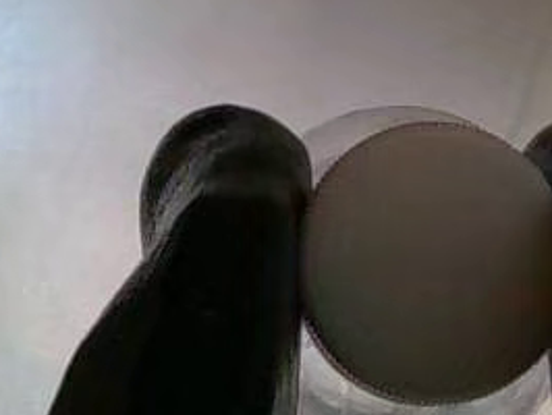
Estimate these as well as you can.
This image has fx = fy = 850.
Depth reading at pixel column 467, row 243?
Roughly 8.1 cm from the viewpoint.

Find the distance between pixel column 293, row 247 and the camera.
It's 7.9 cm away.

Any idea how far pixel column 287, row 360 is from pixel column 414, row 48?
That's roughly 59.5 cm.

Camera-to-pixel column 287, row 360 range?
Depth: 7.5 cm.

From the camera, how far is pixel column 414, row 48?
Estimated at 64.4 cm.

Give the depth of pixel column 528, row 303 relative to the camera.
Maybe 8.0 cm.

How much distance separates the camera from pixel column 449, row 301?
The camera is 8.1 cm from pixel column 449, row 301.

